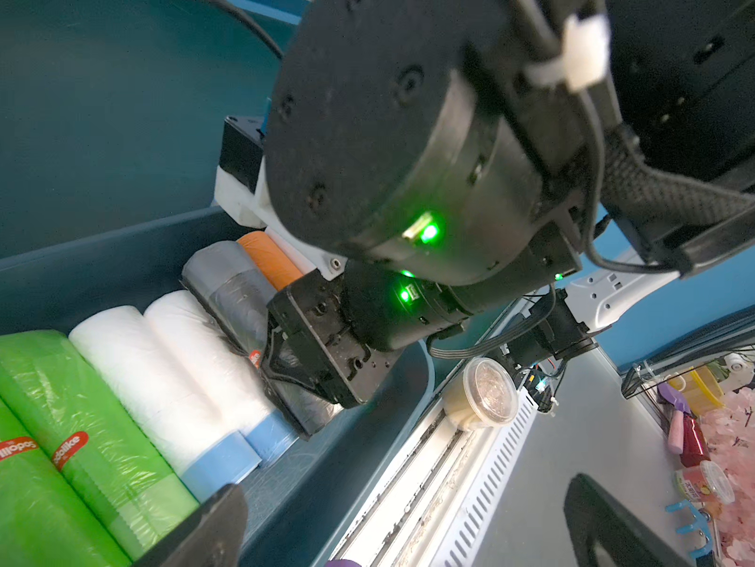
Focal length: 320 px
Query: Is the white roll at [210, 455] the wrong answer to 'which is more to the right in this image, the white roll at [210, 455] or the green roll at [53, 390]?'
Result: no
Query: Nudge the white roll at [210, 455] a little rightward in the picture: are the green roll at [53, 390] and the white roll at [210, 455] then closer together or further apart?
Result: further apart
